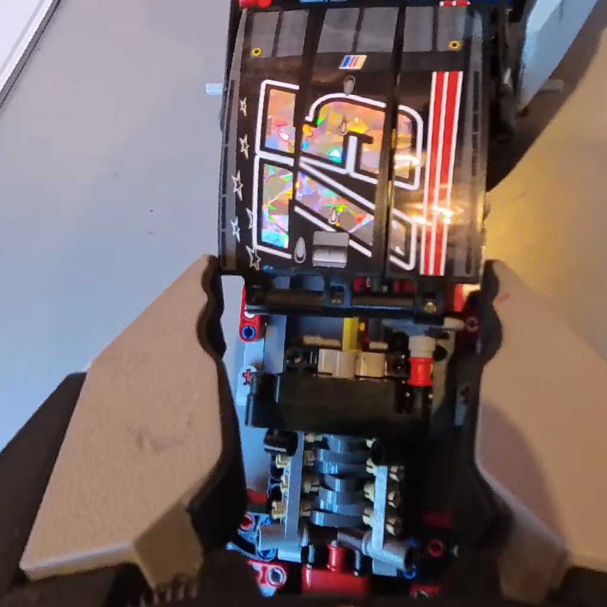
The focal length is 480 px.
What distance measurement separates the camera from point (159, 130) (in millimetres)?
220

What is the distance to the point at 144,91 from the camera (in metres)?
0.223

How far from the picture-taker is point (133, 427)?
82 mm

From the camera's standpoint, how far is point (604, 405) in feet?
0.254

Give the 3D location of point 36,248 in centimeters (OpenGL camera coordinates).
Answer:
(-11.7, 2.5, -22.9)

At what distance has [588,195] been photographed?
174 mm

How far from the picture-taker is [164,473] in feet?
0.241

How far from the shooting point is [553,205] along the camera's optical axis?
177mm

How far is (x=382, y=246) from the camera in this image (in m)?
0.123

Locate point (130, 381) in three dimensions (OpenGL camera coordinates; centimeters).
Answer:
(-3.1, -1.4, -9.1)

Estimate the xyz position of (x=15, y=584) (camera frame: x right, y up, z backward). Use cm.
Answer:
(-3.4, -3.4, -6.2)

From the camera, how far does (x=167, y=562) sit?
0.068 meters
